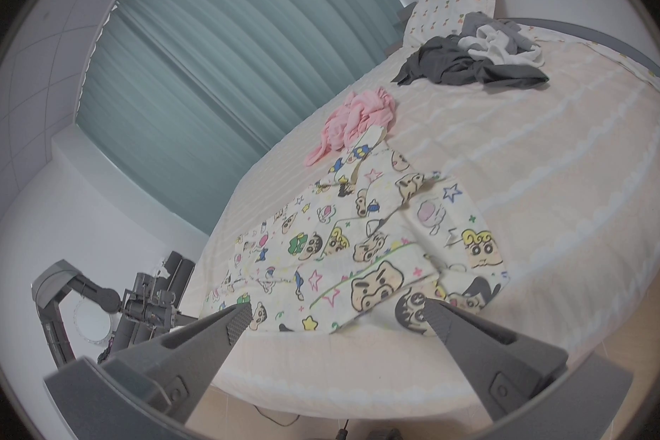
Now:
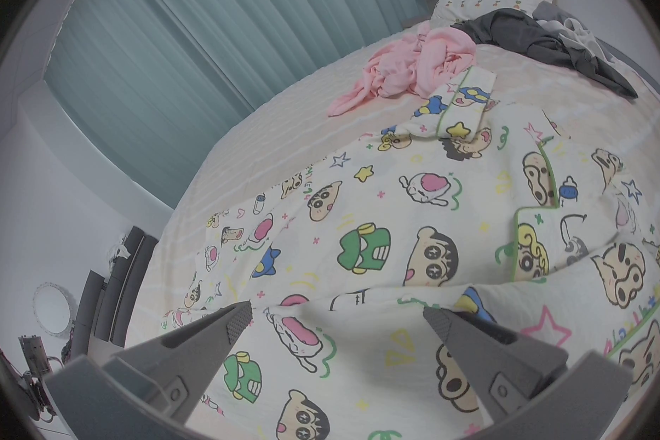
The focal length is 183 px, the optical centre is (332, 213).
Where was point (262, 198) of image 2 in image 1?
[265, 224]
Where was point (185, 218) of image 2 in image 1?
[220, 240]
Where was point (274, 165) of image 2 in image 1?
[273, 202]
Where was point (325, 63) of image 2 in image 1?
[322, 101]
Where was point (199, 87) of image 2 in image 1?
[221, 133]
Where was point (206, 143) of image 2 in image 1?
[232, 178]
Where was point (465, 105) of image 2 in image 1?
[351, 162]
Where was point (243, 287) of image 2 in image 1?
[252, 269]
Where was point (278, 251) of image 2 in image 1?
[267, 249]
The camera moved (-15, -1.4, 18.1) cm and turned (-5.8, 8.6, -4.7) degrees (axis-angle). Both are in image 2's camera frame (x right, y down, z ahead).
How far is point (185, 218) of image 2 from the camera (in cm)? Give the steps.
Same point in image 1: (220, 240)
Lens distortion: too large to triangulate
Estimated depth ≈ 51.4 cm
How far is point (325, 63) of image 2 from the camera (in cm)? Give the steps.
Same point in image 1: (322, 101)
Lens distortion: too large to triangulate
Estimated depth ≈ 107.8 cm
